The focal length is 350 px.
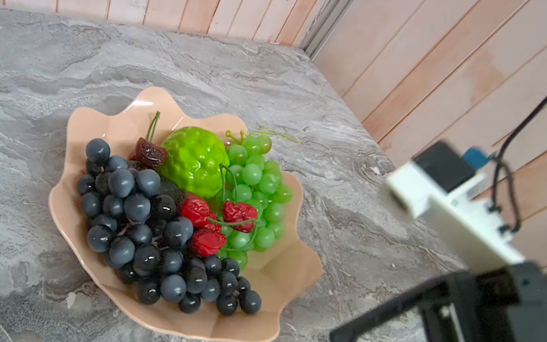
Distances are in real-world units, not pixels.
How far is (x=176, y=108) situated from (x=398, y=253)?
377 mm

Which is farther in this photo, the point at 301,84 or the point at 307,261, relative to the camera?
the point at 301,84

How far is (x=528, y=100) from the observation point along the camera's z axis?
67.7cm

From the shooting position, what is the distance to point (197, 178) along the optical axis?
319mm

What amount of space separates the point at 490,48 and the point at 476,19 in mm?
53

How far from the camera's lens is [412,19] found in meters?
0.77

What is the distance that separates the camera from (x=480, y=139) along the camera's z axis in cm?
71.7

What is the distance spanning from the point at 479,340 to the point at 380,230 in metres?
0.35

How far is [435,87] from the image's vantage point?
75.7 cm

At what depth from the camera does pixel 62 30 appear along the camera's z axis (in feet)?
1.44

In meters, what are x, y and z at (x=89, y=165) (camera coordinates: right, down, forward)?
(-0.146, -0.005, 0.258)

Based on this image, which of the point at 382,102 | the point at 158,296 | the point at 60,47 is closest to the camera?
the point at 158,296

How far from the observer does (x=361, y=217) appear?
55.9 cm

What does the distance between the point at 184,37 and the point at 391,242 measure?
0.44 m

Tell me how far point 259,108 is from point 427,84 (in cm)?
35.3

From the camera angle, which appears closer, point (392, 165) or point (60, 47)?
point (60, 47)

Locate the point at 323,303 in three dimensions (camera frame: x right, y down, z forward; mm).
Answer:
(53, 142, 408)

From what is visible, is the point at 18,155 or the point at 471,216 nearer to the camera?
the point at 471,216

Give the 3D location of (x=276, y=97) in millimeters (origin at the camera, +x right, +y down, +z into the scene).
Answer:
(-3, -113, 640)

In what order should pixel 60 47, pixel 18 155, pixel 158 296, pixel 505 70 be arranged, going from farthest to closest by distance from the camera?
pixel 505 70, pixel 60 47, pixel 18 155, pixel 158 296

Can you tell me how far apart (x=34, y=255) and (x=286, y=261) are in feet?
0.75

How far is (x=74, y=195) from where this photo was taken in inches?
9.94

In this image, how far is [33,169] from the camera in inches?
11.71
